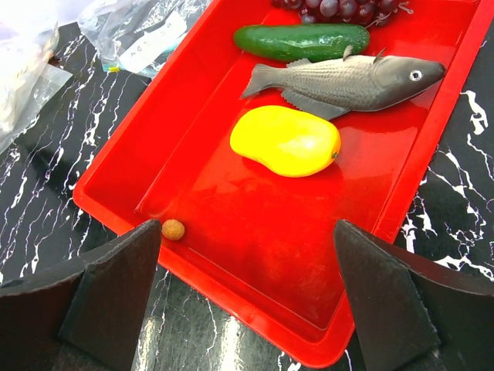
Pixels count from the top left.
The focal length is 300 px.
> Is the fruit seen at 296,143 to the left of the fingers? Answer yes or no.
No.
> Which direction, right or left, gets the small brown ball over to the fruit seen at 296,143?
right
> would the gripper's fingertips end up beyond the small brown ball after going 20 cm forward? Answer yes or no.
Yes.
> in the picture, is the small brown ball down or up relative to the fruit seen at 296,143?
down
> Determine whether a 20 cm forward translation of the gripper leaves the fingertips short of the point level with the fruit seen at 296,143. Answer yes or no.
No.
